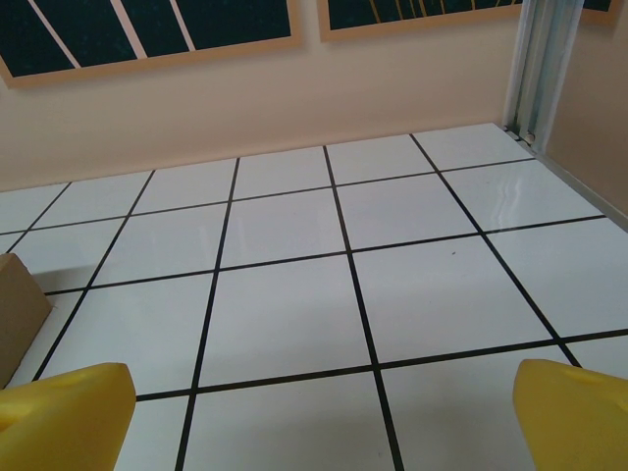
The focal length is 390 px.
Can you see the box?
yep
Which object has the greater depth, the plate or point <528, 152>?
This image doesn't seem to have a plate in it.
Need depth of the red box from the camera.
I can't tell, because I don't see any red box.
